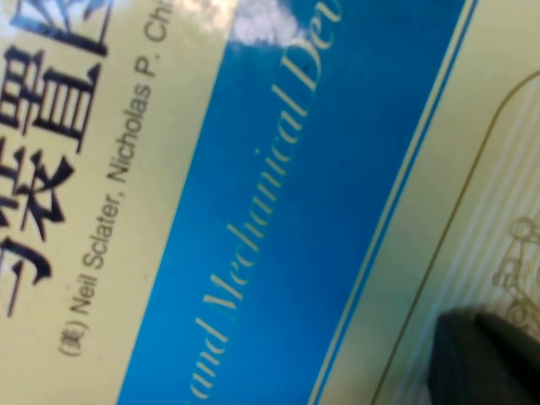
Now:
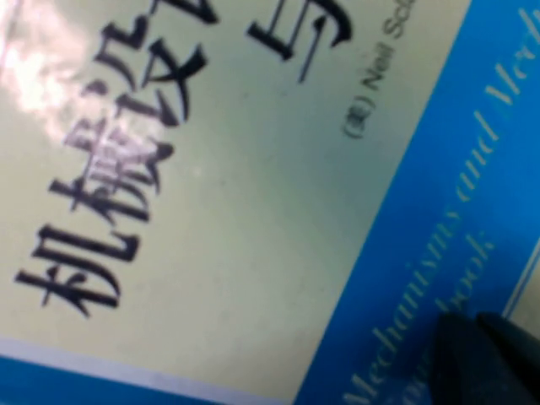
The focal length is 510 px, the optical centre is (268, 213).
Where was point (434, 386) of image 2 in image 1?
on the gripper
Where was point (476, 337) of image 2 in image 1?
on the gripper
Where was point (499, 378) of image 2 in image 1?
on the gripper
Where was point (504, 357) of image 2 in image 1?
on the gripper
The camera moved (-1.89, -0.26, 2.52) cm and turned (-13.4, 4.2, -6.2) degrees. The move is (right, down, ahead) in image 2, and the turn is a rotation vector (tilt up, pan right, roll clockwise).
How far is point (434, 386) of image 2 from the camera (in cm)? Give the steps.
Same point in image 1: it moves with the camera, so can't triangulate
Depth by eye: about 11.7 cm
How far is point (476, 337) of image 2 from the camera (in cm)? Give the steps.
Same point in image 1: it moves with the camera, so can't triangulate
Depth by eye: about 10.1 cm
